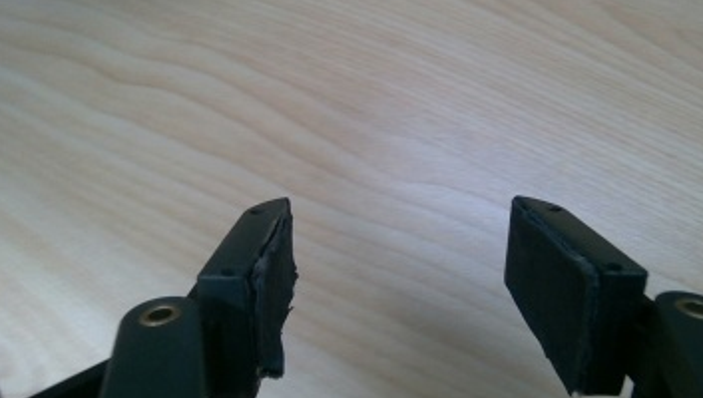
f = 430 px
spatial distance the surface at x=478, y=297 to the surface at x=257, y=58: 13.3 centimeters
nearest to cam (the surface at x=478, y=297|the surface at x=620, y=60): the surface at x=478, y=297
the surface at x=257, y=58 compared to the surface at x=305, y=241, nearer: the surface at x=305, y=241
point-to-point distance the surface at x=690, y=144–the surface at x=620, y=60: 4.3 centimeters
